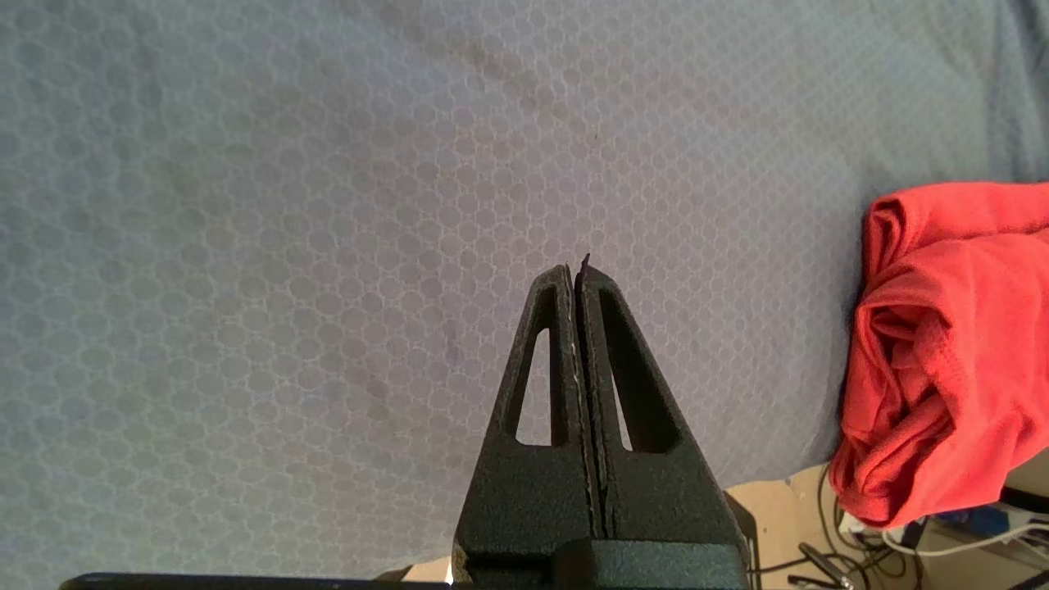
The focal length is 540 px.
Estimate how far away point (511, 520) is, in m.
0.071
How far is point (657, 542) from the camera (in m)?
0.065
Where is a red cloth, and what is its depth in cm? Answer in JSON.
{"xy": [945, 419], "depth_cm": 25.8}
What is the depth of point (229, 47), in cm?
15.1
